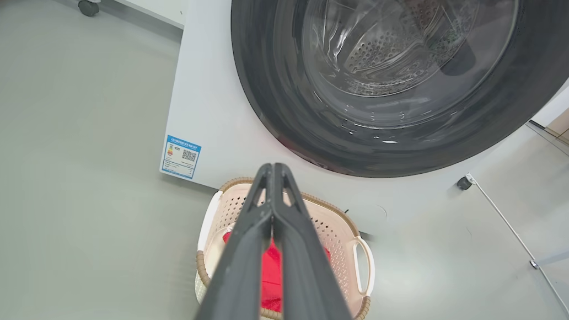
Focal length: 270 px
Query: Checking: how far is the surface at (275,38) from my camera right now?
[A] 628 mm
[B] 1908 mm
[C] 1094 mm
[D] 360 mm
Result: [D]
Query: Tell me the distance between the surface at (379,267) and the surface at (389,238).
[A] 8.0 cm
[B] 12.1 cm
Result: [B]
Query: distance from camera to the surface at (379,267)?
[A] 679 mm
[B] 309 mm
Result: [A]
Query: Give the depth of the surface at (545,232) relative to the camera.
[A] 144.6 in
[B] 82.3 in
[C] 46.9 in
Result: [C]
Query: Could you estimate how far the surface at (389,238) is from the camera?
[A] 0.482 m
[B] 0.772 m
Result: [B]
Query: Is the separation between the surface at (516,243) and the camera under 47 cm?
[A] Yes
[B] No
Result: [B]
